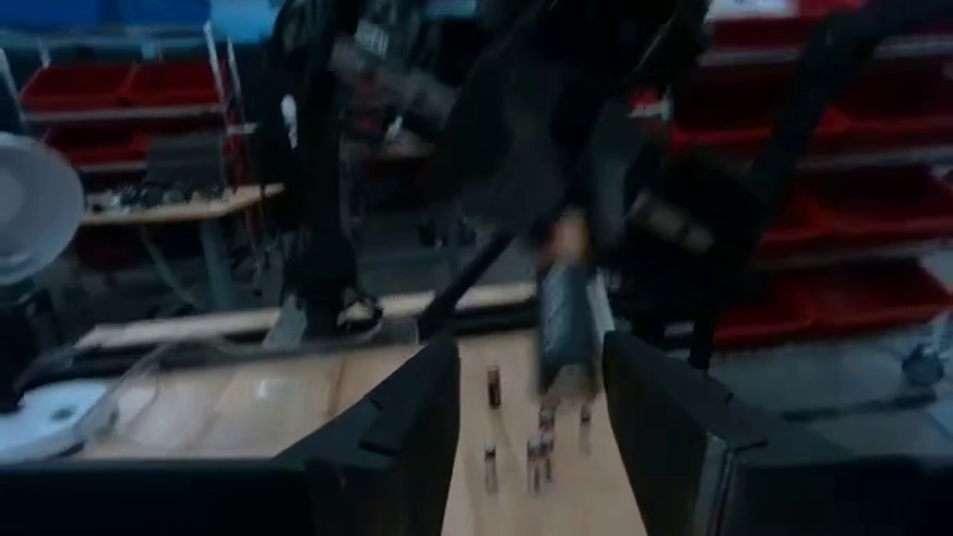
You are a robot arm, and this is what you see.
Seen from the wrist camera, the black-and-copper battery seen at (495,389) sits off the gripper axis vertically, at 25cm down.
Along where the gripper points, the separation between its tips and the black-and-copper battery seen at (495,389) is 36cm.
